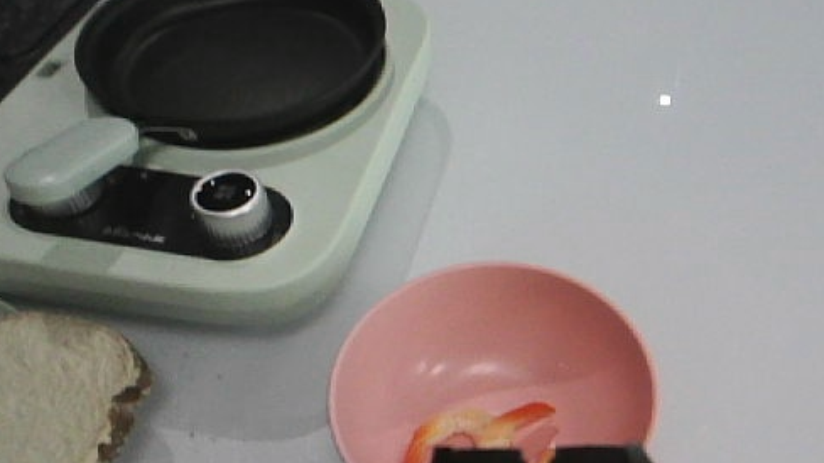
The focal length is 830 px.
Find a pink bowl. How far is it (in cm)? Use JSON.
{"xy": [497, 337], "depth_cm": 39.1}
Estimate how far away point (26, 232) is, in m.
0.386
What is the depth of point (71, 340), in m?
0.370
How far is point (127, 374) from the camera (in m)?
0.358
